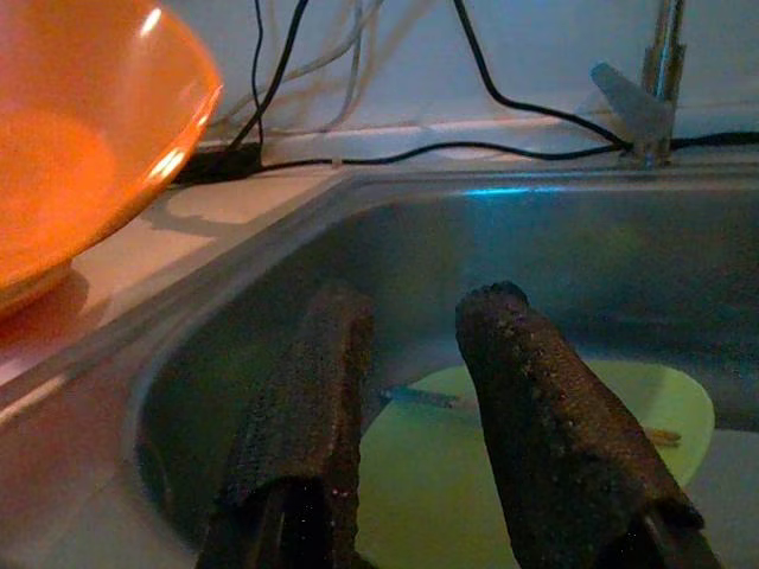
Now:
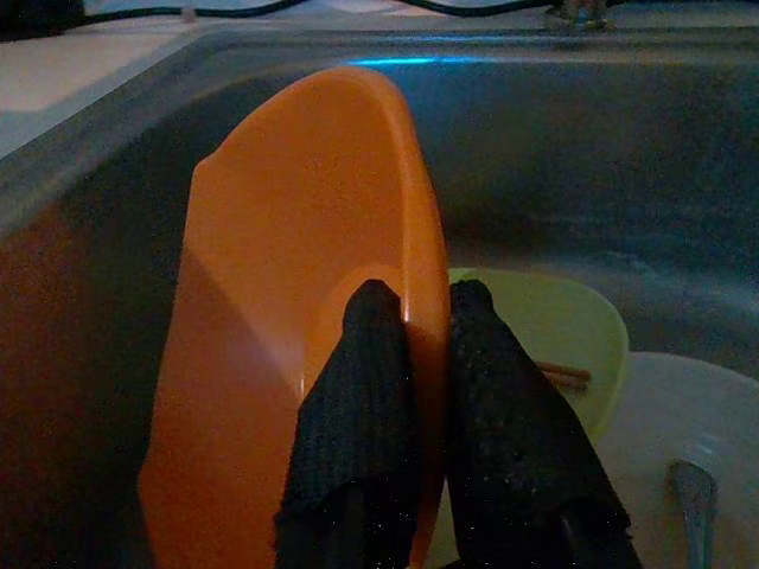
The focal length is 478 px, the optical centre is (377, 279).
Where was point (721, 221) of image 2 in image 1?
out of view
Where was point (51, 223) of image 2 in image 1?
[261, 291]
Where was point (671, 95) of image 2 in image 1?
[734, 213]
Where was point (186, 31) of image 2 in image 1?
[335, 174]
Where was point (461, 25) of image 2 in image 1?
[548, 166]
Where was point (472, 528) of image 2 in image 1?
on the gripper
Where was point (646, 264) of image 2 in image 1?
[736, 364]
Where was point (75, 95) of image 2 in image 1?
[266, 215]
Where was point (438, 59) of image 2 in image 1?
[530, 190]
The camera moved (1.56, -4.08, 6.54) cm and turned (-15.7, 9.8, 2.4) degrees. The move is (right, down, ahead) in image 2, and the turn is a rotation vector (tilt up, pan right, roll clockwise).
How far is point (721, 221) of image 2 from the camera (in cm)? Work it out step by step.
Match in image 1: out of view, so can't triangulate
Depth ≈ 31.1 cm
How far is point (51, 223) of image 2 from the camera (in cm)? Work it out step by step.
Match in image 1: (261, 291)
Lens distortion: small
With the camera's turn undone = (261, 291) rotated by (15.7, -9.8, -2.4) degrees = (162, 161)
Shift in x = 162 - 51 = 111 px
Pixels from centre = 162 - 377 = -215 px
Depth = (focal length * move right - pixels from centre * move ahead) / shift = (478 * 1.56 - (-215) * 6.54) / 111 = (745.68 - (-1406.1)) / 111 = 2151.78 / 111 = 19.4 cm
